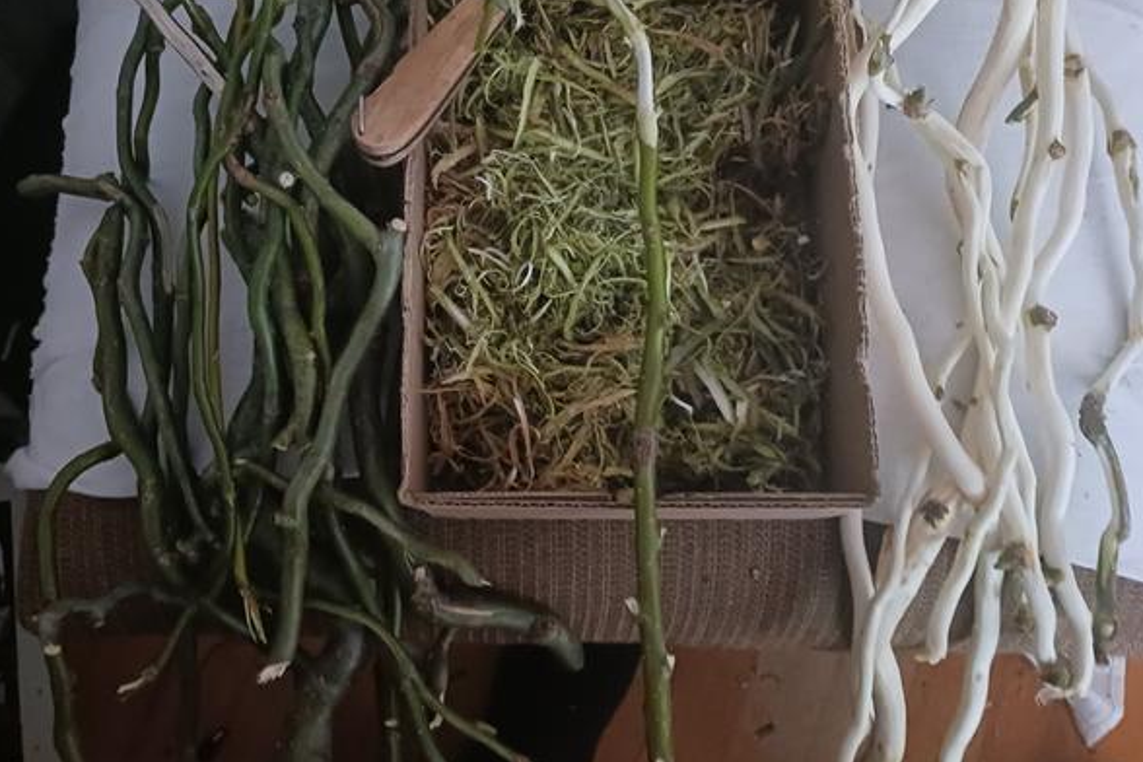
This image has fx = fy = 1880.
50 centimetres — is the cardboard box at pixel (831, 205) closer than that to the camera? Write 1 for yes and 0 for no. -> 0
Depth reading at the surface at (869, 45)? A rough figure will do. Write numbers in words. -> ninety-nine centimetres
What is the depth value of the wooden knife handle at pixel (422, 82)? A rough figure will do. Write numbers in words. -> ninety-five centimetres
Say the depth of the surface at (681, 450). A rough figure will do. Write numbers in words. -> ninety-nine centimetres
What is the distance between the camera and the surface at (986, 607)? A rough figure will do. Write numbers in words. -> one hundred two centimetres
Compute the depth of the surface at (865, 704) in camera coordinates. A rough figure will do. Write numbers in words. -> one hundred two centimetres
